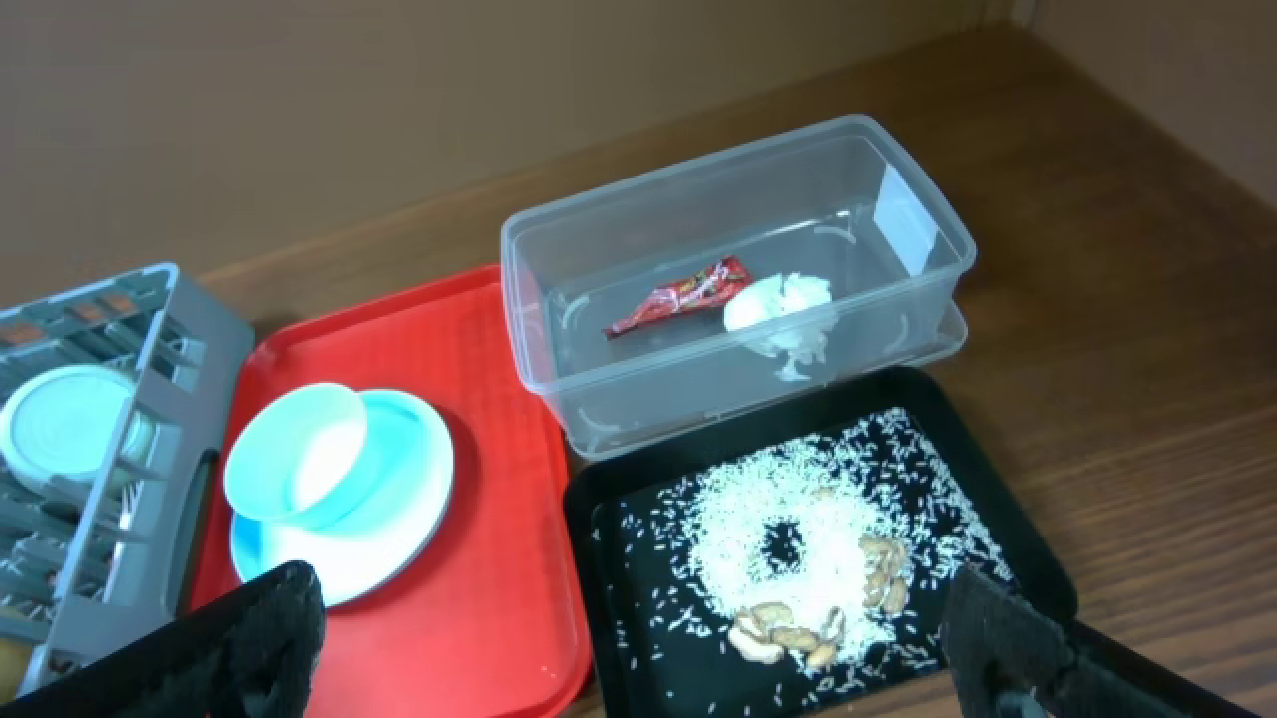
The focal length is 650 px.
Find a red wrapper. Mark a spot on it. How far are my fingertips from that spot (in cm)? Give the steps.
Where the fingertips would meet: at (631, 595), depth ≈ 9.5 cm
Red wrapper: at (703, 292), depth ≈ 55.1 cm
Forward = object depth − fingertip depth = 55.1 − 9.5 = 45.6 cm
Right of the fingertips ≈ 6.0 cm
Down from the fingertips ≈ -9.1 cm
Total distance = √(forward² + right² + down²) = √(45.6² + 6.0² + (-9.1)²) = 46.9 cm
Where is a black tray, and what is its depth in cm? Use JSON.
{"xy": [711, 677], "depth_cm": 39.3}
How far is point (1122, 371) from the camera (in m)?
0.455
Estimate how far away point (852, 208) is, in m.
0.569
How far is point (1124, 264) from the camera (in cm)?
50.7
